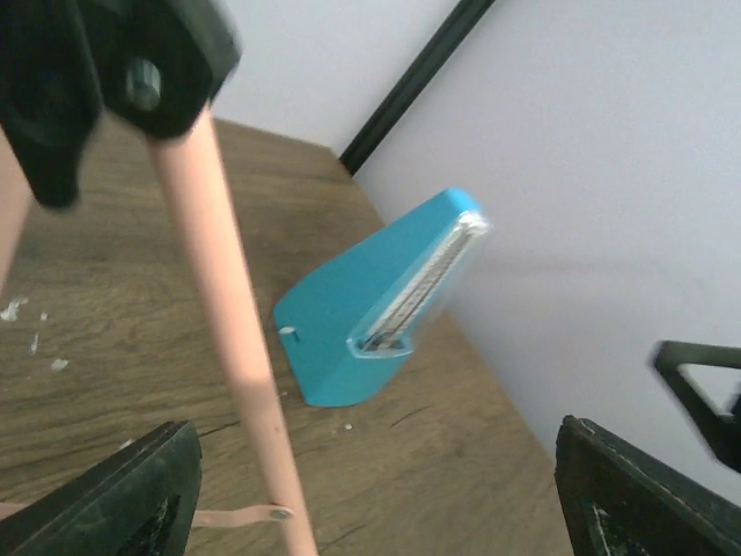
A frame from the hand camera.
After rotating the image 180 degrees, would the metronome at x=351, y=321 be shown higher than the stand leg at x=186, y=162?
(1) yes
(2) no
1
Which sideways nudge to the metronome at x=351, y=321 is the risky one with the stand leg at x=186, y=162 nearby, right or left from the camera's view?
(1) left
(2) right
1
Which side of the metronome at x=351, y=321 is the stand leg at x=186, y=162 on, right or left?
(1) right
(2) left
2
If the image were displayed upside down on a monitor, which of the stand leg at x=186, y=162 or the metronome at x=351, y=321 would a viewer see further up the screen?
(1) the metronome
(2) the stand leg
1
